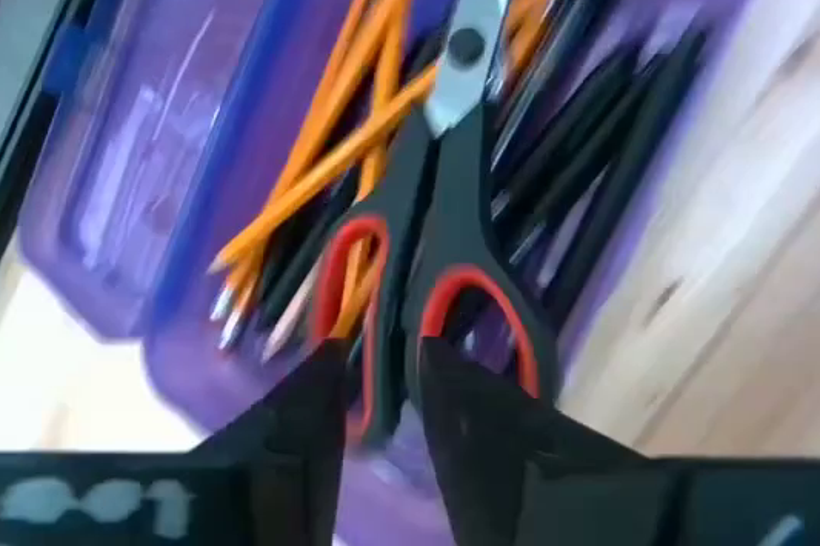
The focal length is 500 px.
(1) Need depth of the red-handled scissors near (445, 194) from the camera. (in millimetres) A rough figure will do.
Solution: 125mm
(2) Which way should the end effector shift to line up with the red-handled scissors near (445, 194), left or right?
Solution: Right
(3) Up or down from the gripper's aim in the wrist cam: how far to the red-handled scissors near (445, 194)? (in millimetres) A rough figure will do.
Solution: 31mm up
